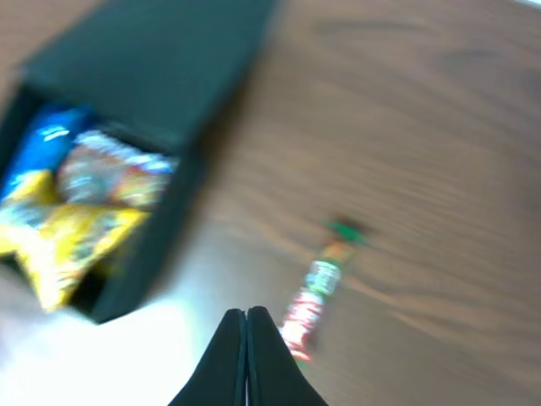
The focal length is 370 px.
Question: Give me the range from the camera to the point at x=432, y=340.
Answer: Approximately 14.2 inches.

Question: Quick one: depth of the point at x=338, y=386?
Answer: 14.3 inches.

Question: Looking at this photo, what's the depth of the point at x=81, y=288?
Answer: Roughly 14.1 inches.

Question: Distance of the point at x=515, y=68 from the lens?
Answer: About 15.2 inches.

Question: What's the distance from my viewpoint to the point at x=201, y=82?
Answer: About 14.3 inches.

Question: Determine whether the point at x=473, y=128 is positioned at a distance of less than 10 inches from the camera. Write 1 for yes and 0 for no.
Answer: 0

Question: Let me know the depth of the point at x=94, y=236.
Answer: The point at x=94, y=236 sits about 12.8 inches away.

